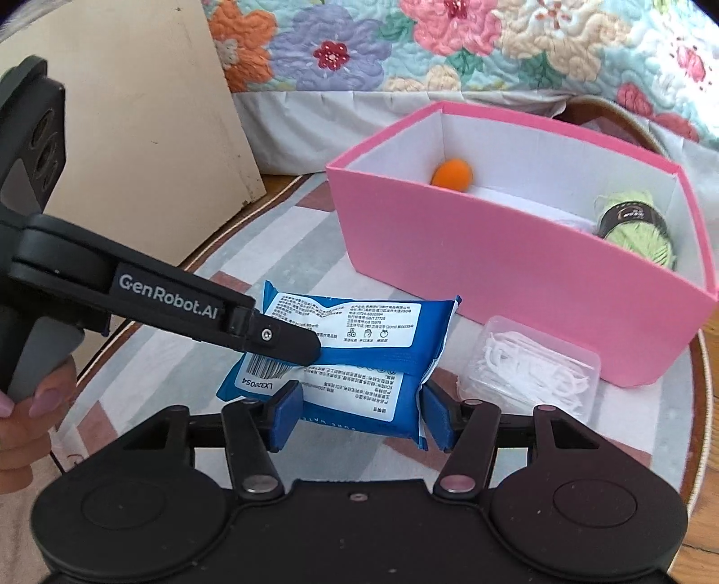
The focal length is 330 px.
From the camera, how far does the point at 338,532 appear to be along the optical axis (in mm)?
47

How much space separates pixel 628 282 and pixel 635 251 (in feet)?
0.285

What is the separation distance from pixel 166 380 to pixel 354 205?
0.228 meters

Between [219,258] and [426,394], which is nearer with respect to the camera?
[426,394]

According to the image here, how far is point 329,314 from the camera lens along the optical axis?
0.165 m

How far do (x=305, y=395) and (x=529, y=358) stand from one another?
0.472 ft

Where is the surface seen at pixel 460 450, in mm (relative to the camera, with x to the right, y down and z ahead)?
(23, 31, 69)

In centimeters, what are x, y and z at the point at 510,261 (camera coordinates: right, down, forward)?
(9.4, -3.2, 18.9)

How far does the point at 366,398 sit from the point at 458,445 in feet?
0.218

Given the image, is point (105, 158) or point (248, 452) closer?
point (248, 452)

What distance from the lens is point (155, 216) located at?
0.337m

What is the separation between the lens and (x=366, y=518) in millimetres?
50

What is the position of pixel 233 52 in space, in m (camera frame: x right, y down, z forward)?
(-0.178, -0.374, 0.348)

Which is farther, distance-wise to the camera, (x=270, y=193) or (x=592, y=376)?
(x=270, y=193)

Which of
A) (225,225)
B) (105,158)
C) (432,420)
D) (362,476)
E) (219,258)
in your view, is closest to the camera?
(432,420)

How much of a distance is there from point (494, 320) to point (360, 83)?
1.184 feet

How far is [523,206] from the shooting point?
0.336 m

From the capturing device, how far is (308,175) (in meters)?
0.475

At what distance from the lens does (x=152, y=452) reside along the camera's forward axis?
6.2 centimetres

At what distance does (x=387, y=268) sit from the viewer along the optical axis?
28.1cm

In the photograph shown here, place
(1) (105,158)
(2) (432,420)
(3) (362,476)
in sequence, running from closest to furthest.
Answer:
(2) (432,420)
(3) (362,476)
(1) (105,158)

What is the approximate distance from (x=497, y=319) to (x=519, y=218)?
3.18 inches

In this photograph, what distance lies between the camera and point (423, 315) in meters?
0.149
